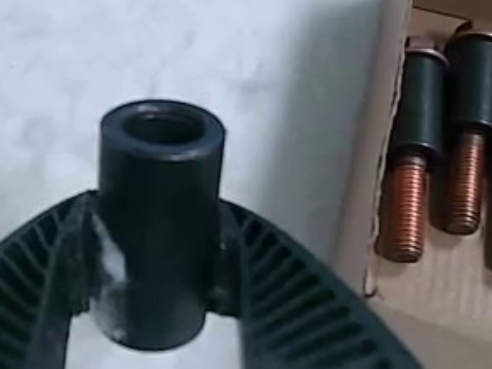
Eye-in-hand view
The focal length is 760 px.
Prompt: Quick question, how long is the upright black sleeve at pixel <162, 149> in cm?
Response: Approximately 4 cm

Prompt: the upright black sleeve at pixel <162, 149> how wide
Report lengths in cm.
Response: Approximately 2 cm

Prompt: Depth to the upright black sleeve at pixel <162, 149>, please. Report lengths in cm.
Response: Approximately 12 cm

